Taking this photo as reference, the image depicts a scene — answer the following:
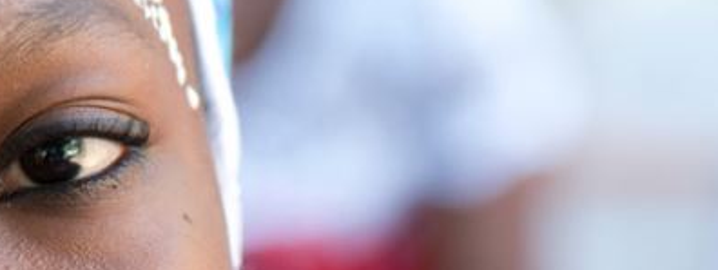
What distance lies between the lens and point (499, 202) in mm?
3567

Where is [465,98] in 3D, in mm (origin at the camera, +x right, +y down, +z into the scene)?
(155, -53, 3447)

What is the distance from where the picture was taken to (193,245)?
5.62 feet

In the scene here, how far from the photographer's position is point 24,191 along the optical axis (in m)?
1.64

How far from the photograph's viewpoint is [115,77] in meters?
1.67

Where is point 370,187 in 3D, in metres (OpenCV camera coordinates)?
(0.02, 0.08, 3.44)

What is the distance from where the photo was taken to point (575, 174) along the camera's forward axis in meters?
5.26

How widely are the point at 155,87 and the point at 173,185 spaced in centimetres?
7

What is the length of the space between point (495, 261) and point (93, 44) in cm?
200

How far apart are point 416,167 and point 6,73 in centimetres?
191

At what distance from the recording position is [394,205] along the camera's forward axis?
3489 mm

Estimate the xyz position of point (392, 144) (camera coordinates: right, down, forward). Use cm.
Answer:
(5, 1, 344)

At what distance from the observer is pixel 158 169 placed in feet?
5.63

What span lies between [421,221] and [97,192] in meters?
1.87

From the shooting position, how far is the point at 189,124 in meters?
1.78

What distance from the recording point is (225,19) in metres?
2.02
